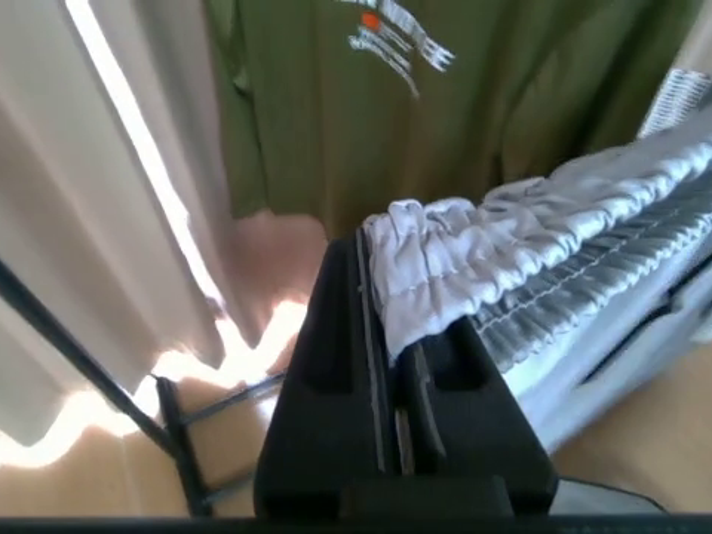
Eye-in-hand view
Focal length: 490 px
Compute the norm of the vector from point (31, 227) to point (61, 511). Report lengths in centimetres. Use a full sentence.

The estimated distance from point (61, 511) to point (31, 227) is 59.7 centimetres.

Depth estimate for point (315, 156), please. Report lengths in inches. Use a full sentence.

The camera sees point (315, 156) at a depth of 23.6 inches.

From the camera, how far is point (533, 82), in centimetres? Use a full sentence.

Looking through the camera, point (533, 82) is about 37.5 centimetres away.

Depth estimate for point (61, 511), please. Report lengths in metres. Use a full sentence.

Point (61, 511) lies at roughly 0.894 metres from the camera.

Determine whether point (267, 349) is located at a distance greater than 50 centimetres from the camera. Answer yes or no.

yes

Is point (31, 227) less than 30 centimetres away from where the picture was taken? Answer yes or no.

no

